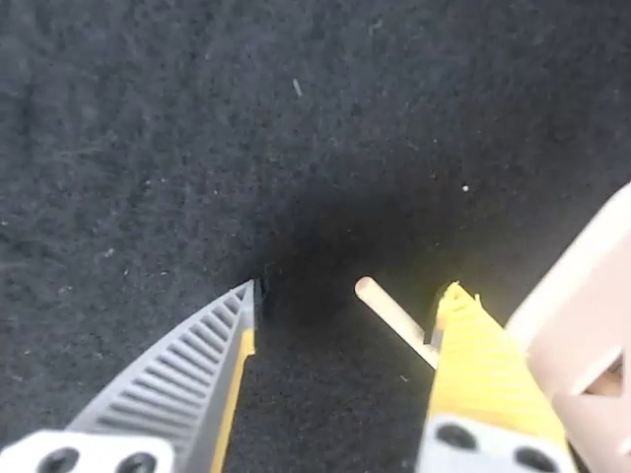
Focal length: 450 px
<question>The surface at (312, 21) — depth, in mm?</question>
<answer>88mm</answer>
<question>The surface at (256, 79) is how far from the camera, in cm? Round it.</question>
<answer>9cm</answer>
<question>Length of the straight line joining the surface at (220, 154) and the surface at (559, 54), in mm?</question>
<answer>73mm</answer>
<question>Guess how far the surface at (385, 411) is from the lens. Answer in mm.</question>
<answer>130mm</answer>
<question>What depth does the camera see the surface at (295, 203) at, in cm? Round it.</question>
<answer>10cm</answer>
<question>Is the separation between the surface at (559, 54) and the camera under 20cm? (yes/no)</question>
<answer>Yes</answer>
